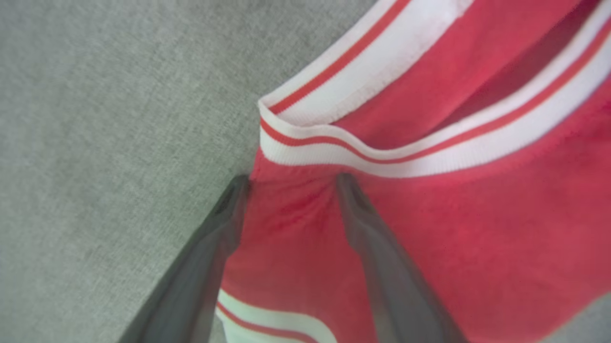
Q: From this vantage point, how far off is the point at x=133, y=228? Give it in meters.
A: Around 0.097 m.
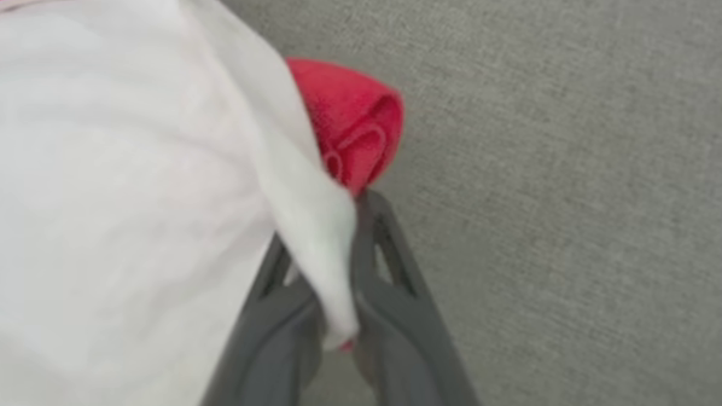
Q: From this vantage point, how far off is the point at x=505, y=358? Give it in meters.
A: Around 0.164 m.
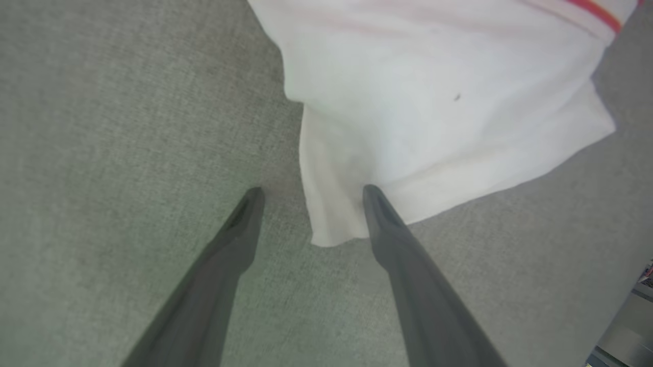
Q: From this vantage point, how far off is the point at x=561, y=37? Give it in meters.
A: Around 0.096 m.
